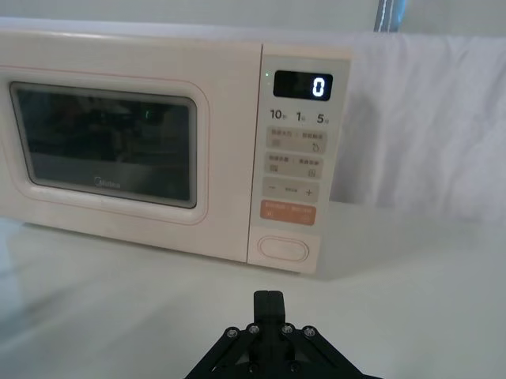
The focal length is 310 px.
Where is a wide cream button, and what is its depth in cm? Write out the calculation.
Position in the image: (284, 249)
Endpoints: (257, 245), (308, 252)
Apparent span = √((308 − 257)² + (252 − 245)²) = 51 px
Actual span ≈ 5.8 cm
Depth = focal length × actual span ÷ apparent span = 310 × 5.8 ÷ 51 = 35.3 cm
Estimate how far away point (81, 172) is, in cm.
37.6
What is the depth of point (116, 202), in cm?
37.9
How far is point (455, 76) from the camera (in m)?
0.549
